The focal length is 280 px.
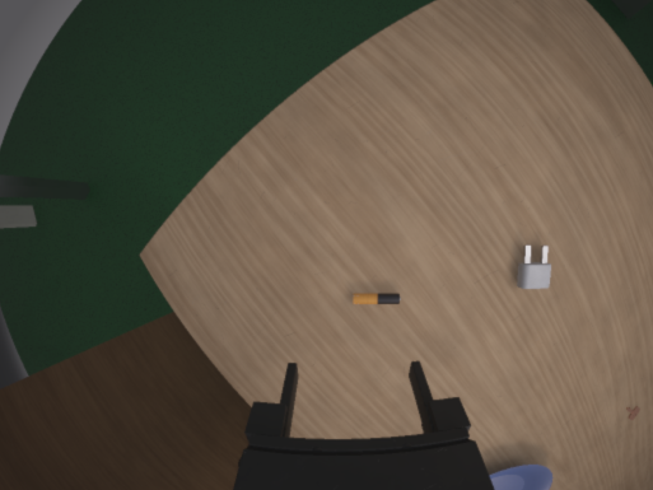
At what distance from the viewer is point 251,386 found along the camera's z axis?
301 mm

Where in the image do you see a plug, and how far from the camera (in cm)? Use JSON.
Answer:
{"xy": [533, 271], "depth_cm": 22.1}

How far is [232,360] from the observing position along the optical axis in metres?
0.30

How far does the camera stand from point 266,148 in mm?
276

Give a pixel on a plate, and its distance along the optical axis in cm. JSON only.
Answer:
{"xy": [521, 489], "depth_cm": 24.5}

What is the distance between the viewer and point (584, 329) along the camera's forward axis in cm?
22.7

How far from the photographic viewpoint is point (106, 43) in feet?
4.48

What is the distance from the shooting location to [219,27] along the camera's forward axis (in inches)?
46.91

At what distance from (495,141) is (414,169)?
0.09 m

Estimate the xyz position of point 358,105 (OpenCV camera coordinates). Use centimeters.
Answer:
(3.1, -13.9, 25.7)

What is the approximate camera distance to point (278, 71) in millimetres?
1155

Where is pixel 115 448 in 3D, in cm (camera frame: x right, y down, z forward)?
(-40.7, 38.3, 33.3)

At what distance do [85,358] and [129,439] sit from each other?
7.46 inches

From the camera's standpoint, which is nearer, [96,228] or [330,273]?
[330,273]

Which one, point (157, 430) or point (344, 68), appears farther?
point (157, 430)

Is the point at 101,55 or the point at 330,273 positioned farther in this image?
the point at 101,55

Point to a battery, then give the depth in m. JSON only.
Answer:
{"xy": [377, 298], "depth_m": 0.258}

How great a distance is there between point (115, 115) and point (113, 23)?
1.05m

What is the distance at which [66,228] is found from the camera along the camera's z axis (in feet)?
4.95

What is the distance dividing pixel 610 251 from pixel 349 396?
356mm
